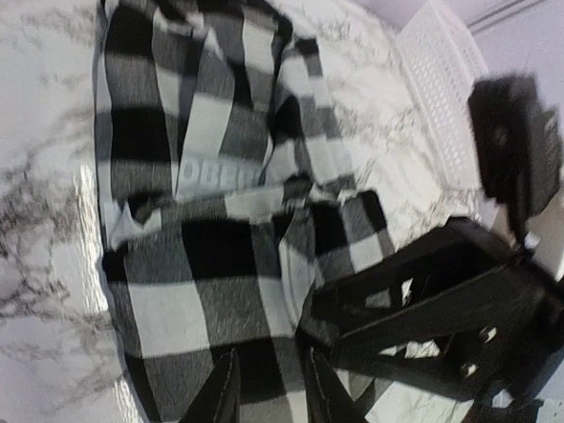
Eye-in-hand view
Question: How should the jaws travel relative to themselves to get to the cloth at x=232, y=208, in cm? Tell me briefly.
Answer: Estimate: 2.4 cm left, 0.1 cm up and 11.3 cm forward.

